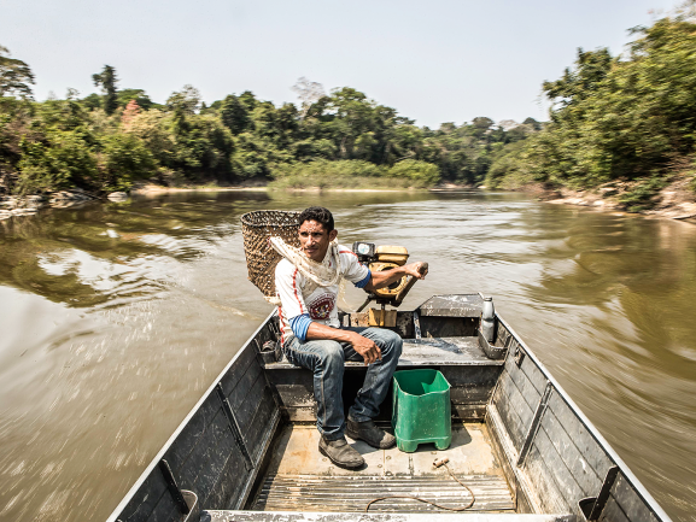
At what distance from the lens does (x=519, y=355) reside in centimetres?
276

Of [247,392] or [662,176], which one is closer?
[247,392]

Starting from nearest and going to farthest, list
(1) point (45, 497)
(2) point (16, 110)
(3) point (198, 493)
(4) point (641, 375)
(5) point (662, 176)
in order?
(3) point (198, 493), (1) point (45, 497), (4) point (641, 375), (5) point (662, 176), (2) point (16, 110)

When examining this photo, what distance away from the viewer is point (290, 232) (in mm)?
3288

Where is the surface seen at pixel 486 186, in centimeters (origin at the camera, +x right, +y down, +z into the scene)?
(1806, -977, 5793)

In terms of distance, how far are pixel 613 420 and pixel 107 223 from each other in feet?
49.3

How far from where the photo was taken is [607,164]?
54.6ft

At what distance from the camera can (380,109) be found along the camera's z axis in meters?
60.7

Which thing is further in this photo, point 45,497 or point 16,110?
point 16,110

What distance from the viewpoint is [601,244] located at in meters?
11.6

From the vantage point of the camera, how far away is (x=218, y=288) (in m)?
7.71

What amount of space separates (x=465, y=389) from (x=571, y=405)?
1.04 meters

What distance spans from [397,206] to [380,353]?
79.0 feet

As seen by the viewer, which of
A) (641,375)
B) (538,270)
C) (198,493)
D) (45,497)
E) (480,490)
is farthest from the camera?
(538,270)

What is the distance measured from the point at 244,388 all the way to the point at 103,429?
202 cm

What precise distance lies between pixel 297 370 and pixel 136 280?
6.15m

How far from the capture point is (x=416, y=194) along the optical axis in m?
41.9

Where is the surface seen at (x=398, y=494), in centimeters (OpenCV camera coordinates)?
(27, 126, 238)

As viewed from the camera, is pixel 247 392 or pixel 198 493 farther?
pixel 247 392

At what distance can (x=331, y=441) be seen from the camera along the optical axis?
8.55 feet

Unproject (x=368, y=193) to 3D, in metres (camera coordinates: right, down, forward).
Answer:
(1.95, -6.50, 42.38)

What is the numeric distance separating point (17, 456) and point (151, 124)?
130 feet

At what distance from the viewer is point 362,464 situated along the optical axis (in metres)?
2.53
